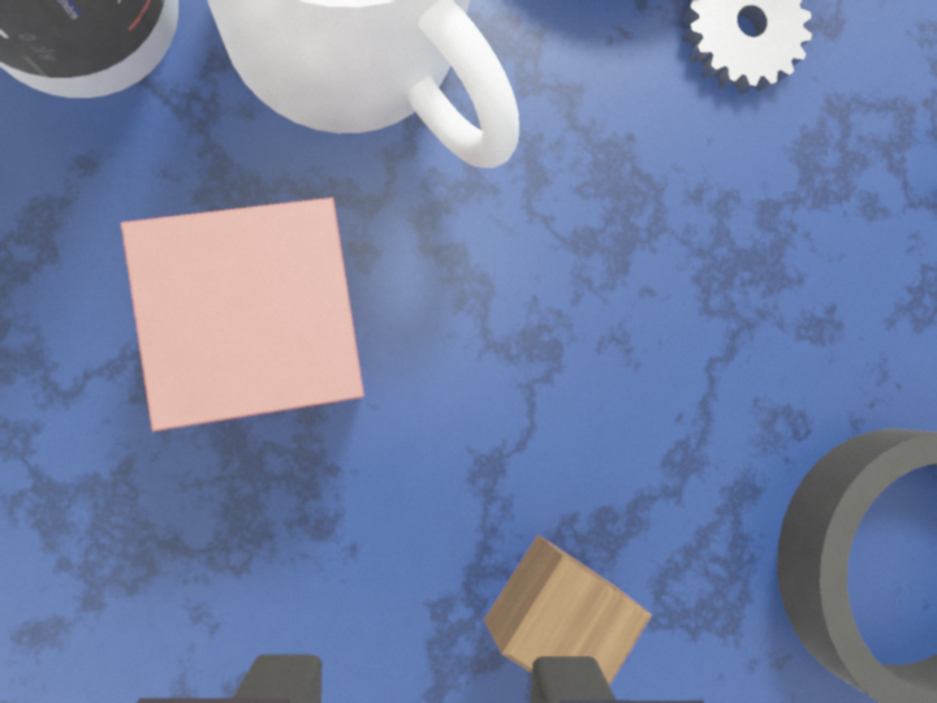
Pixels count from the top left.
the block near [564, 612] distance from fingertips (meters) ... 0.08
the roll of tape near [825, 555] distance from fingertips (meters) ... 0.15
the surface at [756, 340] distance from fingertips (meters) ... 0.18
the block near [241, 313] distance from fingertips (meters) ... 0.10
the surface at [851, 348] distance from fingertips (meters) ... 0.20
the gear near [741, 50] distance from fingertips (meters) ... 0.23
